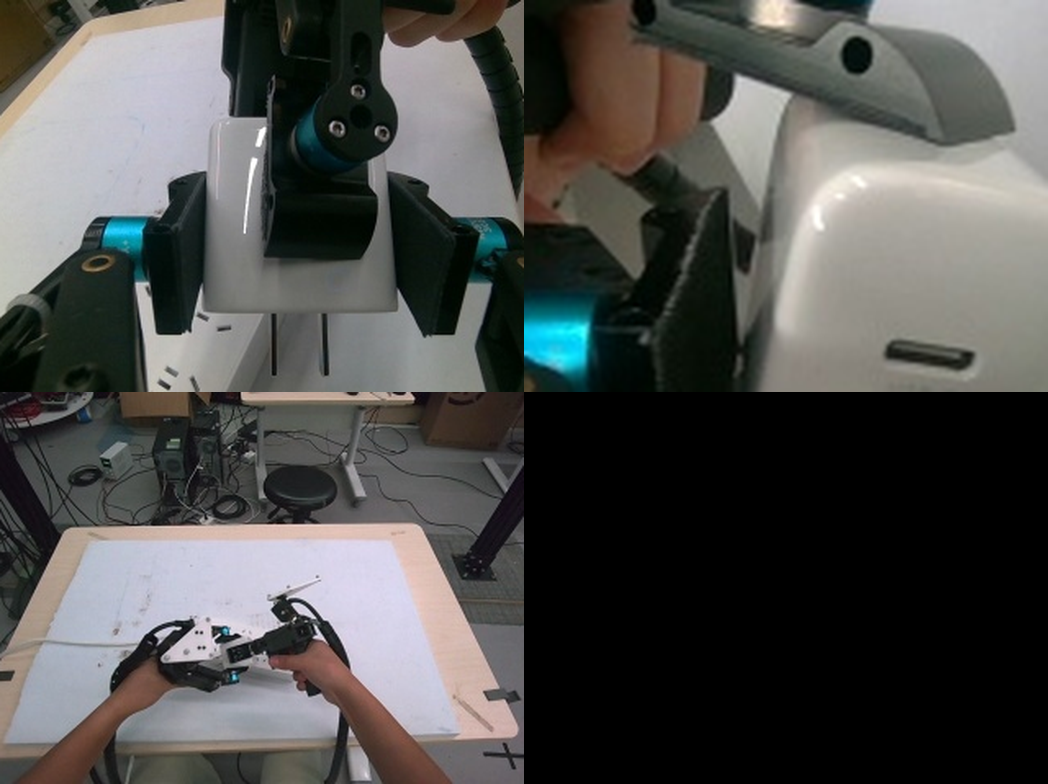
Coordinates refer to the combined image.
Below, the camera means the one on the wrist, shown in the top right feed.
**how far is the point at (973, 196) from the point at (686, 273) in real life
Answer in a sentence.**
I get 3.4 cm.

**Between the point at (793, 30) and the point at (973, 196), what's closest to the camera? Answer in a sentence.**
That would be the point at (973, 196).

**Which has the larger depth value, the point at (965, 9) or the point at (837, 112)? Answer in a sentence.**
The farther one is the point at (965, 9).

